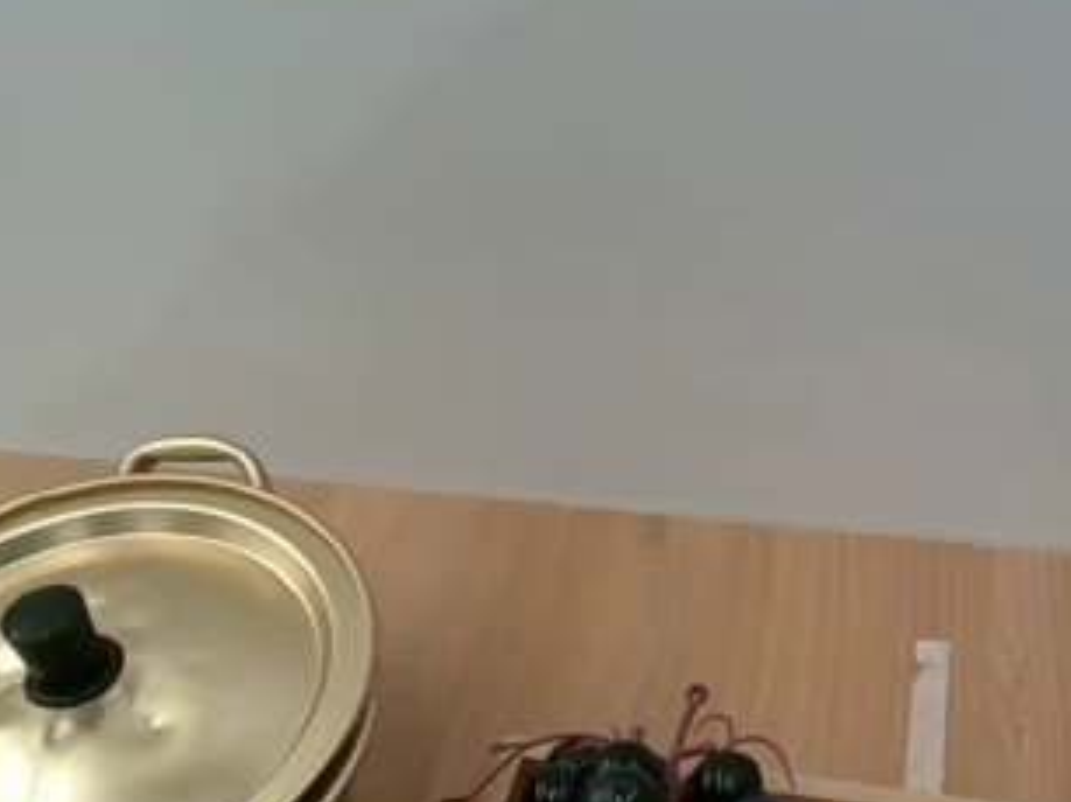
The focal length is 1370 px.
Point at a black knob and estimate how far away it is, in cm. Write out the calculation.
Pixel: (71, 660)
Endpoints: (40, 590), (85, 700)
Apparent size = sqrt((85 - 40)^2 + (700 - 590)^2) = 119 px
Actual size: about 3.2 cm
Distance = focal length * actual size / apparent size = 1370 * 3.2 / 119 = 36.8 cm
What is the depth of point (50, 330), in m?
0.55
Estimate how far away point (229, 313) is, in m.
0.52
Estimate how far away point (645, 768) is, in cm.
37.5
